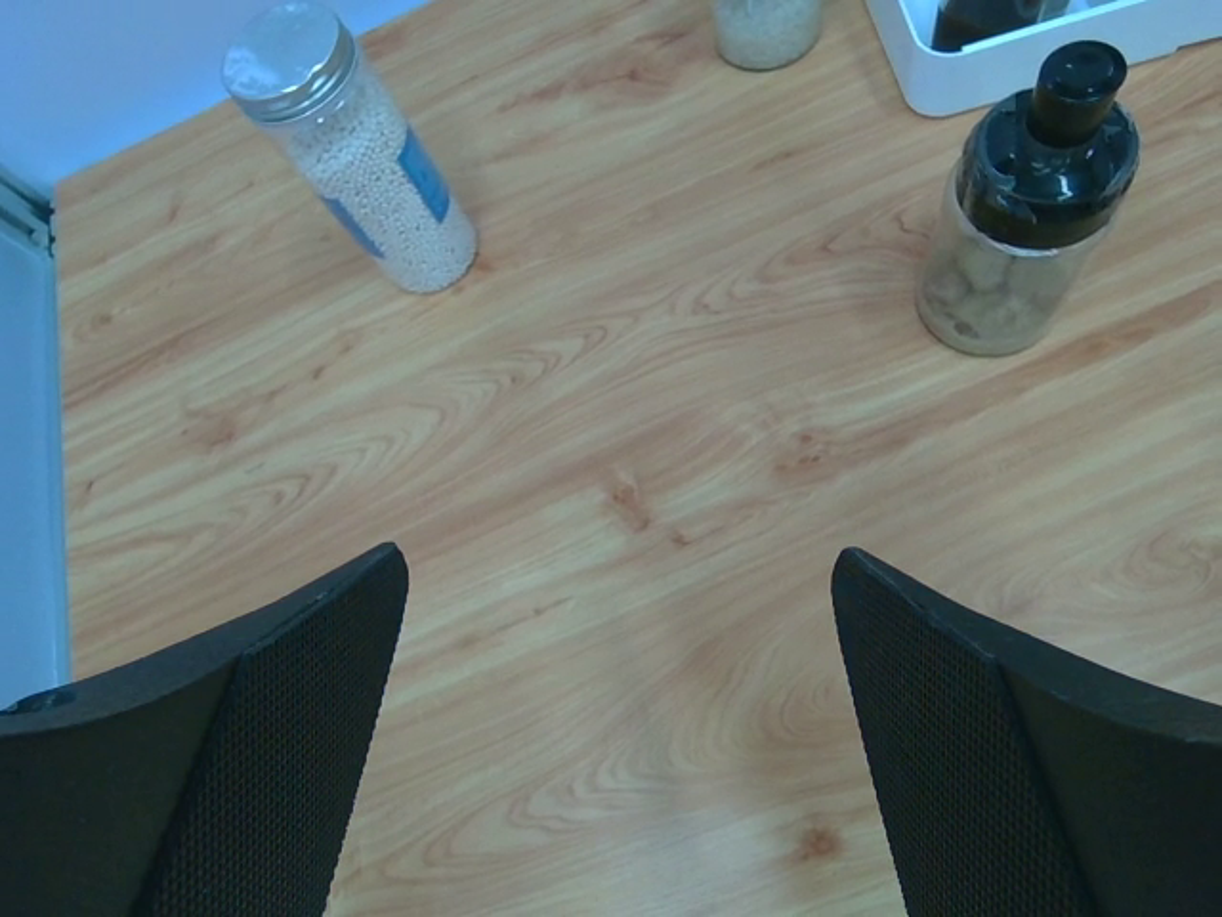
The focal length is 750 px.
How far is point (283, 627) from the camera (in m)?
0.100
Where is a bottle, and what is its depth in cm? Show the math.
Pixel: (1045, 170)
Edge pixels: (959, 160), (1104, 233)
Span in pixels = sqrt((1104 - 959)^2 + (233 - 160)^2) = 162 px
Real span: about 5.9 cm
Depth = focal length * real span / span in pixels = 750 * 5.9 / 162 = 27.3 cm
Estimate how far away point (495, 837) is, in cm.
32.9
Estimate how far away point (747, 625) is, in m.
0.337
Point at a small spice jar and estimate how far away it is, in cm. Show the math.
Pixel: (760, 33)
Edge pixels: (716, 35), (818, 35)
Span in pixels = 818 - 716 = 102 px
Real span: about 5.9 cm
Depth = focal length * real span / span in pixels = 750 * 5.9 / 102 = 43.4 cm
